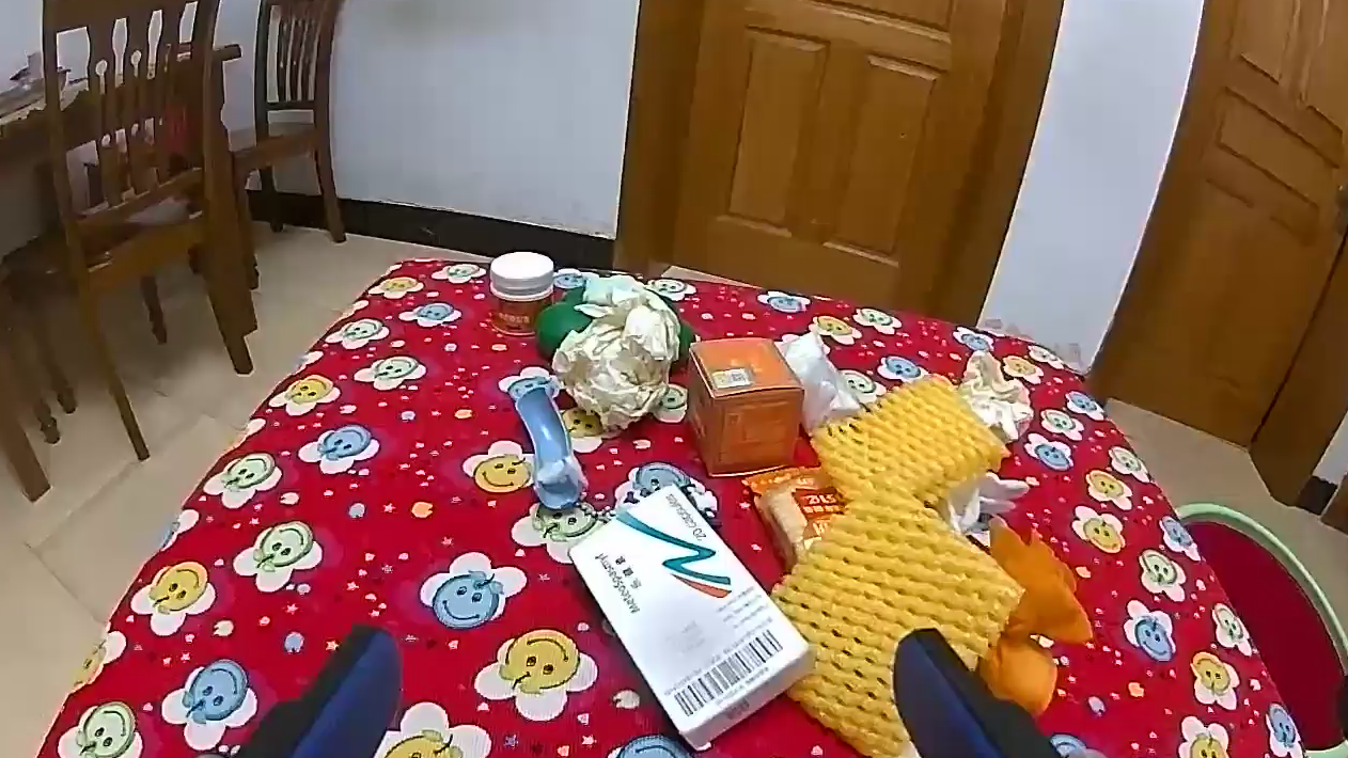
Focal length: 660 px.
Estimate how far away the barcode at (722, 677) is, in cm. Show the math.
True span ≈ 3.8 cm
Edge pixels: (678, 708), (778, 638)
Span in the image = √((778 - 678)² + (708 - 638)²) = 122 px
Depth = focal length × true span / span in the image = 660 × 3.8 / 122 = 20.6 cm
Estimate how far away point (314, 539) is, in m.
0.25
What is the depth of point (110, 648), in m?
0.19
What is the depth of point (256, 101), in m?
1.66
